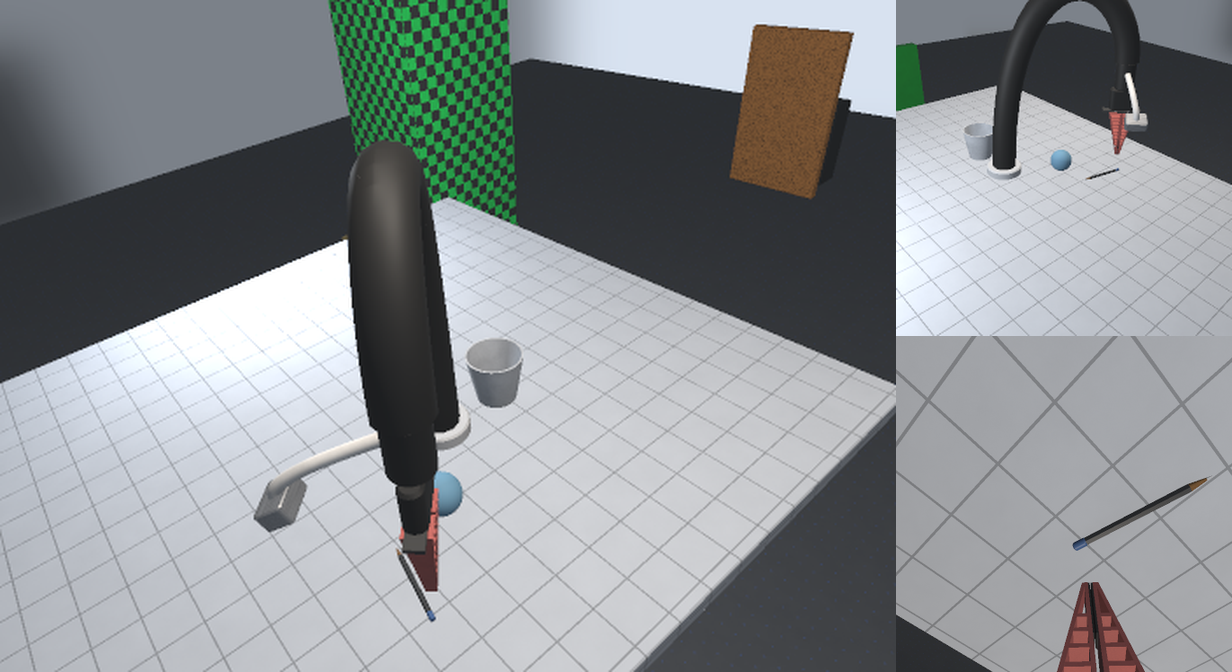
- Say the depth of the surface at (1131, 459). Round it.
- 19 centimetres
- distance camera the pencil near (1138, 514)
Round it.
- 20 centimetres
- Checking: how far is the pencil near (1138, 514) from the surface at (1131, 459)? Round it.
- 4 centimetres
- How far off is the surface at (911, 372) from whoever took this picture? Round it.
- 17 centimetres
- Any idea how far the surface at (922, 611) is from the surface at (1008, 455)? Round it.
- 17 centimetres
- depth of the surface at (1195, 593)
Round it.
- 23 centimetres
